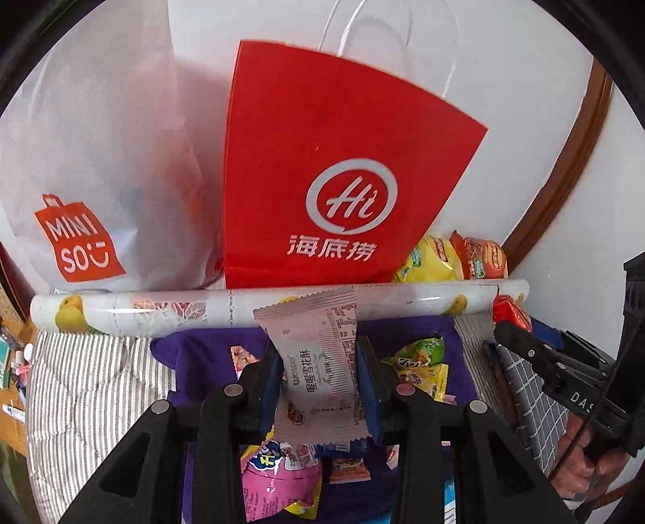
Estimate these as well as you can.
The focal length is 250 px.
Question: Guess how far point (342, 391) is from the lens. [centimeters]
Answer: about 10 cm

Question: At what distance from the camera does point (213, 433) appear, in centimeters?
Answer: about 6 cm

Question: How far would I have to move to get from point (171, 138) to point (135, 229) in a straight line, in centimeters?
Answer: about 8 cm

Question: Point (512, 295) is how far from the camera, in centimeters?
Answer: about 39 cm

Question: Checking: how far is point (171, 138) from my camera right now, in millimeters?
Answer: about 151 mm

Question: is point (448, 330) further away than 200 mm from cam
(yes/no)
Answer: yes

